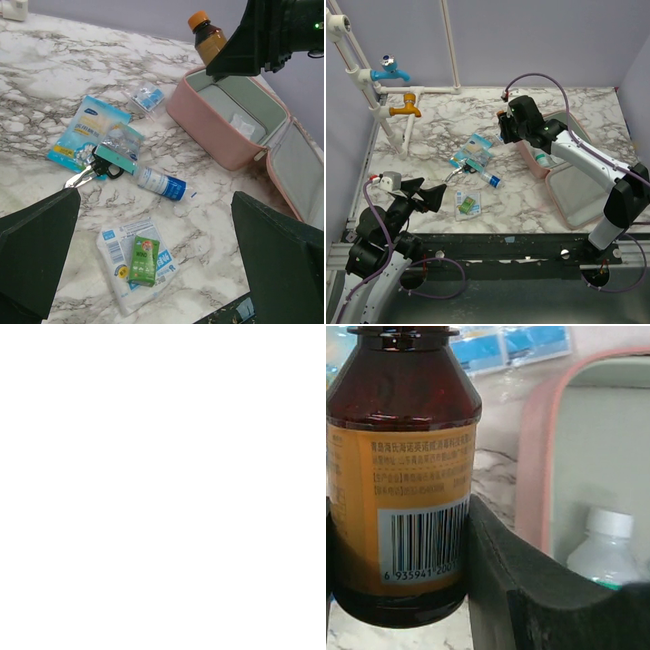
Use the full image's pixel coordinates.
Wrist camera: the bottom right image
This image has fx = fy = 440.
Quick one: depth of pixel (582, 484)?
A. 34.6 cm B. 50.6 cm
A
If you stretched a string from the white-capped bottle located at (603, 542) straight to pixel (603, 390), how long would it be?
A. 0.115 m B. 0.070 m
A
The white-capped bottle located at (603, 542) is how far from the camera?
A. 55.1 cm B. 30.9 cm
B
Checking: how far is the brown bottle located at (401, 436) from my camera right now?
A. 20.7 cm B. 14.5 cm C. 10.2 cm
C
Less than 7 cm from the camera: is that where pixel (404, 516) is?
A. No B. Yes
A
